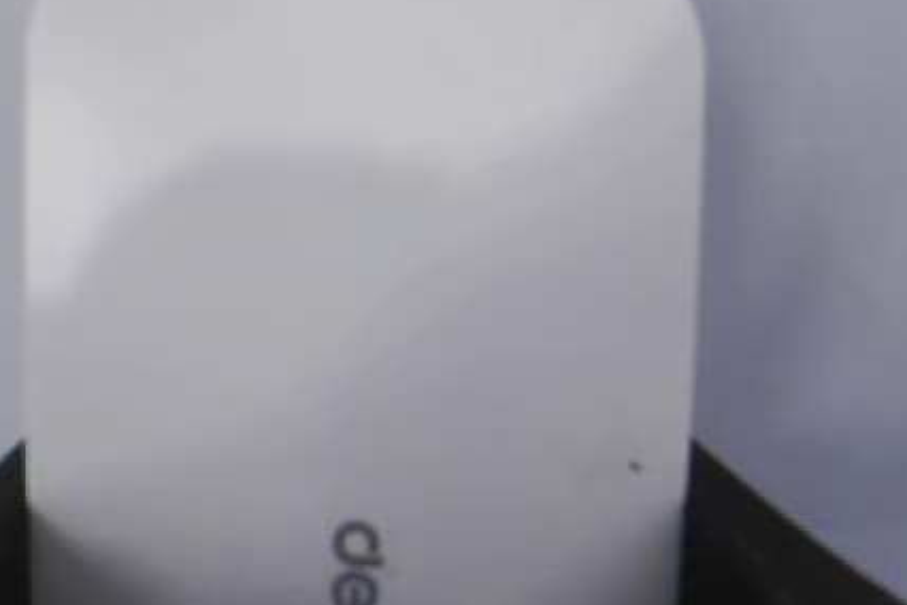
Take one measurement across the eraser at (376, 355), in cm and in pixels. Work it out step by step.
Actual size ~ 6.1 cm
Edges: (26, 355), (693, 355)
Size in the image = 693 - 26 = 667 px
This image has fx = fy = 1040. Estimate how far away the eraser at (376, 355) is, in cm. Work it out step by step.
Distance from the camera = focal length * actual size / size in the image = 1040 * 6.1 / 667 = 9.5 cm
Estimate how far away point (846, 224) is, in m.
0.120
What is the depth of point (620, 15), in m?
0.093
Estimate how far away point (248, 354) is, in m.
0.095
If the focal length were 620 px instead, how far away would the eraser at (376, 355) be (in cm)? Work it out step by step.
Distance from the camera = focal length * actual size / size in the image = 620 * 6.1 / 667 = 5.7 cm
